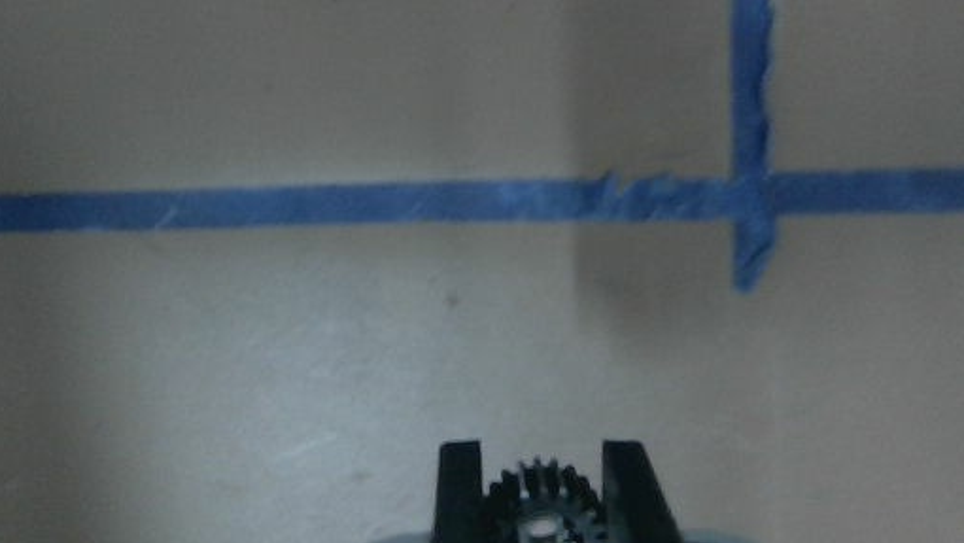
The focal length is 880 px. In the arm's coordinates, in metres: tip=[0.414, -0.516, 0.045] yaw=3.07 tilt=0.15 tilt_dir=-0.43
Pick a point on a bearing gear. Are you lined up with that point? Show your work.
Bearing gear: pixel (545, 511)
Spot straight below the gripper: (541, 496)
Error right in the picture: about 0.002 m
Error up in the picture: about -0.001 m
Picture right, in the arm's axes = (cos(yaw), sin(yaw)) = (cos(3.07), sin(3.07)) = (-0.997, 0.072)
Picture up, in the arm's axes = (-sin(yaw), cos(yaw)) = (-0.072, -0.997)
Move = error right * picture right + error up * picture up = 0.002 * (-0.997, 0.072) + (-0.001) * (-0.072, -0.997) = (-0.002, 0.001) m
Goal = tip + move = (0.414, -0.516) + (-0.002, 0.001) = (0.412, -0.515) m
Distance to move = sqrt((-0.002)^2 + 0.001^2) = 0.002 m
Lined up (within 0.02 m)? 0.002 < 0.02, so yes
